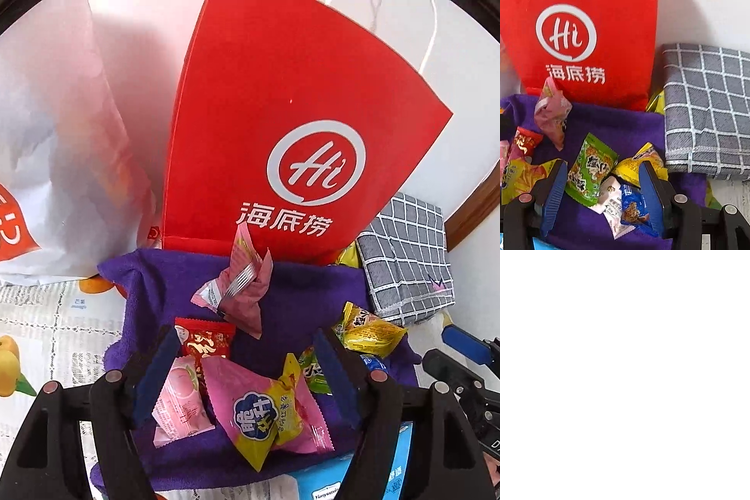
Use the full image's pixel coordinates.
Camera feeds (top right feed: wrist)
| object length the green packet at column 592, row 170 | 3.2in |
